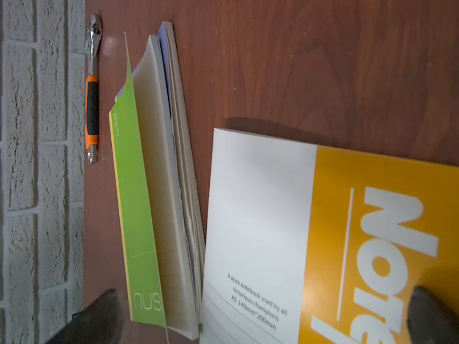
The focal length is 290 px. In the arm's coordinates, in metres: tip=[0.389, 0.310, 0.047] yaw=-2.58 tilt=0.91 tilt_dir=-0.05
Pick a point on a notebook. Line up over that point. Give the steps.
Notebook: pixel (333, 227)
Where the gripper would land: (333, 273)
Offset right in the image: about -0.001 m
Offset up in the image: about 0.017 m
Image right, in the arm's axes = (cos(yaw), sin(yaw)) = (cos(-2.58), sin(-2.58)) = (-0.846, -0.533)
Image up, in the arm's axes = (-sin(yaw), cos(yaw)) = (0.533, -0.846)
Move = offset right * image right + offset up * image up = -0.001 * (-0.846, -0.533) + 0.017 * (0.533, -0.846) = (0.010, -0.014) m
Goal = tip + move = (0.389, 0.310) + (0.010, -0.014) = (0.399, 0.296) m
Length of the move = sqrt(0.010^2 + (-0.014)^2) = 0.017 m
Lined up already (within 0.02 m)? 0.017 < 0.02, so yes
